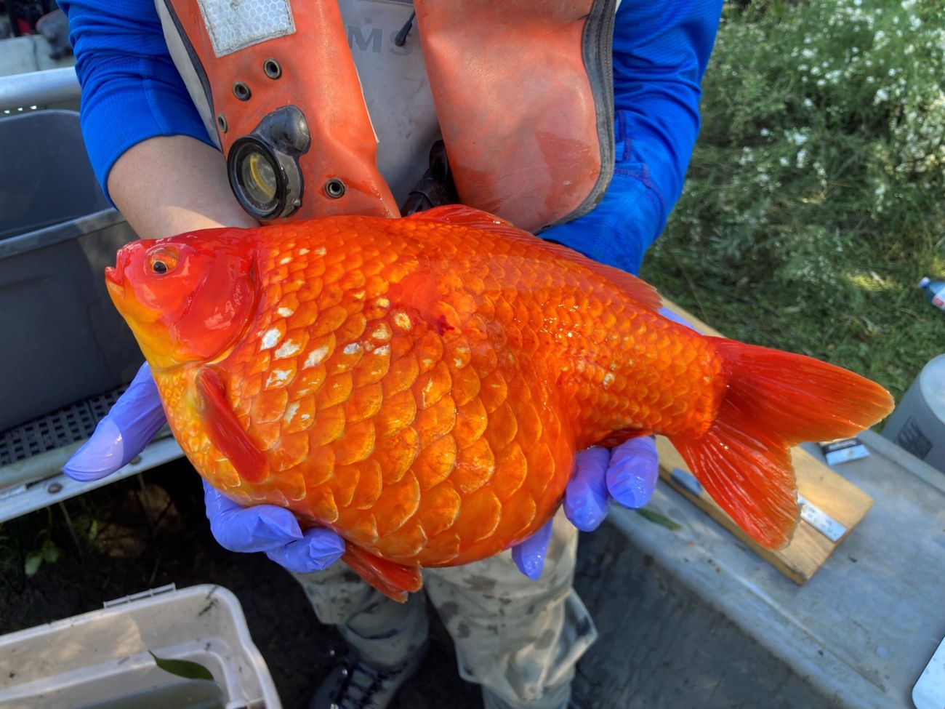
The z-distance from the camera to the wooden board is 0.781 m.
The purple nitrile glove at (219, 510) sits 0.517 m from the camera.
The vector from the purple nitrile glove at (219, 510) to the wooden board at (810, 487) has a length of 0.463 m.
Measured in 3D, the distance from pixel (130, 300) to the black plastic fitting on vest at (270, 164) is 0.113 m.
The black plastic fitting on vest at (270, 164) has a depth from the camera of 0.528 m.
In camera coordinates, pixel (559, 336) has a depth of 0.492 m.
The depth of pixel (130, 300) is 0.455 m.
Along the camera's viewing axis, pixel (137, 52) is 0.613 m out.
